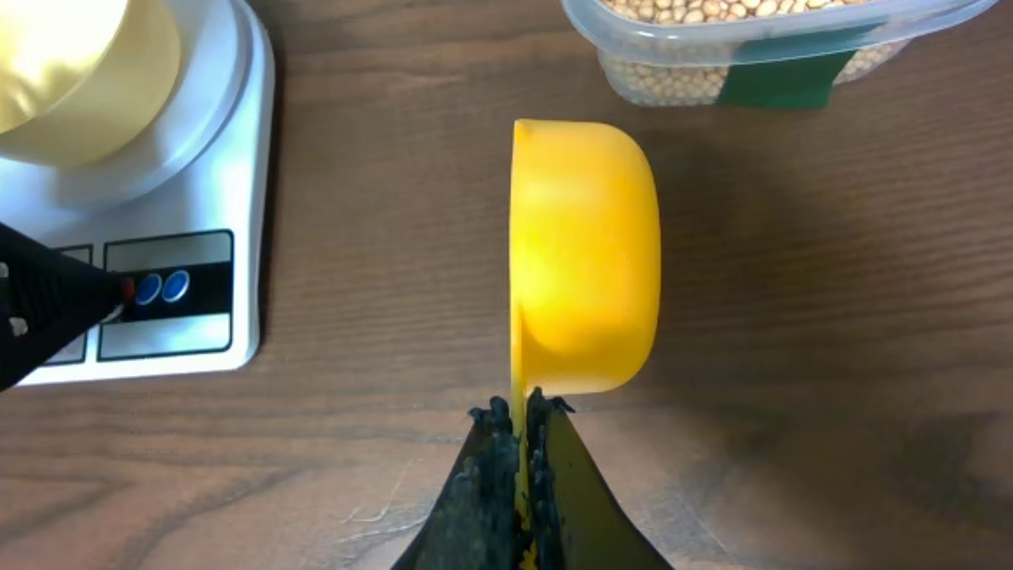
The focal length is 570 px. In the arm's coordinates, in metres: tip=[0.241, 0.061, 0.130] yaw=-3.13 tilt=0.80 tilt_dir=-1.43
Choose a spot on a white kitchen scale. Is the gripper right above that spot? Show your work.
White kitchen scale: pixel (152, 213)
Where the gripper would land: (555, 467)
Offset right in the picture ≈ -0.186 m
Offset up in the picture ≈ 0.111 m
Picture right, in the arm's axes = (cos(yaw), sin(yaw)) = (cos(-3.13), sin(-3.13)) = (-1.000, -0.012)
Picture up, in the arm's axes = (-sin(yaw), cos(yaw)) = (0.012, -1.000)
Move = offset right × picture right + offset up × picture up = -0.186 × (-1.000, -0.012) + 0.111 × (0.012, -1.000) = (0.187, -0.109) m
New position = tip + move = (0.241, 0.061) + (0.187, -0.109) = (0.428, -0.048) m
Length of the move = √(0.187² + (-0.109)²) = 0.216 m
Lined up (within 0.02 m)? 0.216 ≥ 0.02, so no
